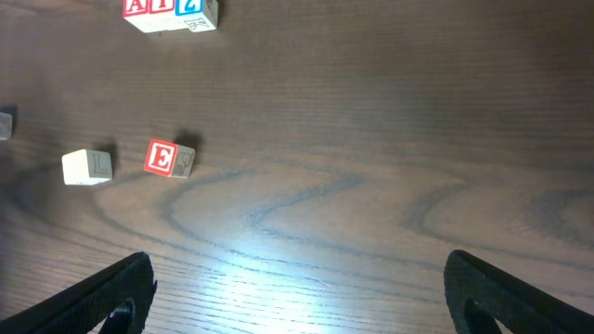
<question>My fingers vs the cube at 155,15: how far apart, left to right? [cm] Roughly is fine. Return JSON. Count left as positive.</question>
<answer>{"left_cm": 14}</answer>
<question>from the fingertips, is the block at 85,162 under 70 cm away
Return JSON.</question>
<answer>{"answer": true}</answer>
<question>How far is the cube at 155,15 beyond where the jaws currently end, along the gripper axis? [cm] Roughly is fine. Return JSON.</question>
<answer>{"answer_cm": 25}</answer>
